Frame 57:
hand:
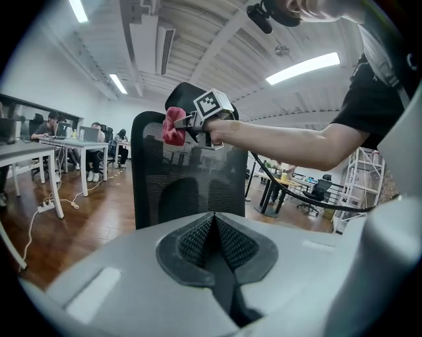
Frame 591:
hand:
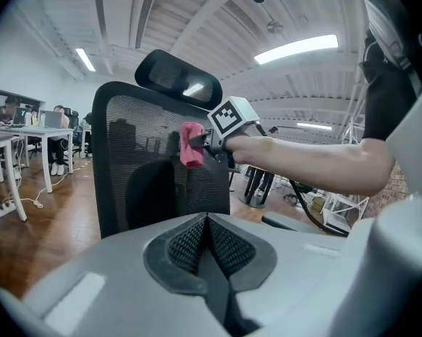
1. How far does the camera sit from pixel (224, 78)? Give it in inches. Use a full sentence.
Pixel (224, 78) sits 103.5 inches from the camera.
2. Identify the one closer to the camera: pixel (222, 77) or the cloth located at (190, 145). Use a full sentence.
Of pixel (222, 77) and the cloth located at (190, 145), nearest the camera position is the cloth located at (190, 145).
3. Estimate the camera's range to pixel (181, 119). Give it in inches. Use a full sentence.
Pixel (181, 119) is at a depth of 13.3 inches.
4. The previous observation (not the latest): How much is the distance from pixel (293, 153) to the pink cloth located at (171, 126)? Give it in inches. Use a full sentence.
As the crow flies, pixel (293, 153) to the pink cloth located at (171, 126) is 14.4 inches.
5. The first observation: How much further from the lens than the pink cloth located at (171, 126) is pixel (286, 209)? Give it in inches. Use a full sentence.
From the viewpoint, pixel (286, 209) is farther than the pink cloth located at (171, 126) by approximately 67.9 inches.
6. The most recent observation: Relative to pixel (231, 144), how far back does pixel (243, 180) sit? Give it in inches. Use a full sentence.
Measured from the camera, pixel (243, 180) sits behind pixel (231, 144) by 125.0 inches.
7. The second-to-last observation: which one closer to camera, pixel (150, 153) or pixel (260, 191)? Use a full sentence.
Measured from the camera, the closer of pixel (150, 153) and pixel (260, 191) is pixel (150, 153).
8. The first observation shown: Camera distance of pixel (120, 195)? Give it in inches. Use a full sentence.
Looking through the camera, pixel (120, 195) is about 48.4 inches away.
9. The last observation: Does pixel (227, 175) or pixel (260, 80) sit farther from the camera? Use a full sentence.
From the camera's viewpoint, the farther of pixel (227, 175) and pixel (260, 80) is pixel (260, 80).
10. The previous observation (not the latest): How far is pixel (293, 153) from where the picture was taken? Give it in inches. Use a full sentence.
Pixel (293, 153) has a depth from the camera of 7.4 inches.
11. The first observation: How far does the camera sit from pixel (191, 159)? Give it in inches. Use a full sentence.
In camera coordinates, pixel (191, 159) has a depth of 13.7 inches.
